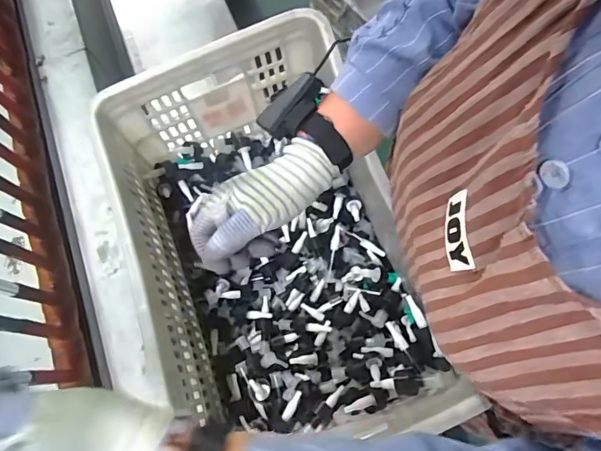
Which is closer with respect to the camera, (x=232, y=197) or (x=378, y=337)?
(x=232, y=197)

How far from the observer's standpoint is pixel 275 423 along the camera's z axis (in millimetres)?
606

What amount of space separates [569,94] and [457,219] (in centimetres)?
9.2

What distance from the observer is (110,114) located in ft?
1.99

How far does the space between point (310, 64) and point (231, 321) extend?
0.43m

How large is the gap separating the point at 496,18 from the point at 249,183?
23.7 centimetres

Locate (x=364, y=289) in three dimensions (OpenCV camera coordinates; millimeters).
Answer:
(94, 96, 665)

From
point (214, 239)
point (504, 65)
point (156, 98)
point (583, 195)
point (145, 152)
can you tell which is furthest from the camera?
point (145, 152)

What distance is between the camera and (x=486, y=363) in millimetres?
272

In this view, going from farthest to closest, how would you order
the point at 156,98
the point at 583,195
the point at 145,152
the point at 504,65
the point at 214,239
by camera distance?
the point at 145,152 > the point at 156,98 > the point at 214,239 > the point at 504,65 > the point at 583,195

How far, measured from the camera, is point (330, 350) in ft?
2.21

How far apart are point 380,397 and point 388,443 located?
258mm

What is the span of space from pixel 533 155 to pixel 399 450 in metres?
0.22

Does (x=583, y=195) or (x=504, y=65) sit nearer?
(x=583, y=195)

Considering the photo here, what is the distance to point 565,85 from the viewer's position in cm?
21.6

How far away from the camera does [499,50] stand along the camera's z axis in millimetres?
252

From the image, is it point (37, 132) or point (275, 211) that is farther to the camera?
point (37, 132)

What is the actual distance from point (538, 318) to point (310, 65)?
55.3 centimetres

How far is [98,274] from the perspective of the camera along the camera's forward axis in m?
0.60

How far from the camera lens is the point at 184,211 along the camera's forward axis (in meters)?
0.74

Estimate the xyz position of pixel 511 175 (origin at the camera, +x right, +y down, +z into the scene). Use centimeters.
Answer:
(10.8, -2.6, 23.3)

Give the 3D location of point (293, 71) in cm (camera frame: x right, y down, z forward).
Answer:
(-1.3, -24.2, 68.7)

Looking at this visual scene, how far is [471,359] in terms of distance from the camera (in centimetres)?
28.2
